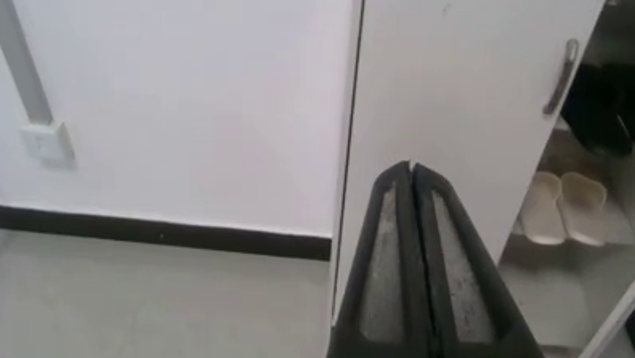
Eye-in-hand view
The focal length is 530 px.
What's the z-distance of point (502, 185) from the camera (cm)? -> 69.8 cm
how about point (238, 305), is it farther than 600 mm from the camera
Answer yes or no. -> yes
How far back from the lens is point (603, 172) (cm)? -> 99.2 cm
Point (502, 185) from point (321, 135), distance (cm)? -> 42.8 cm
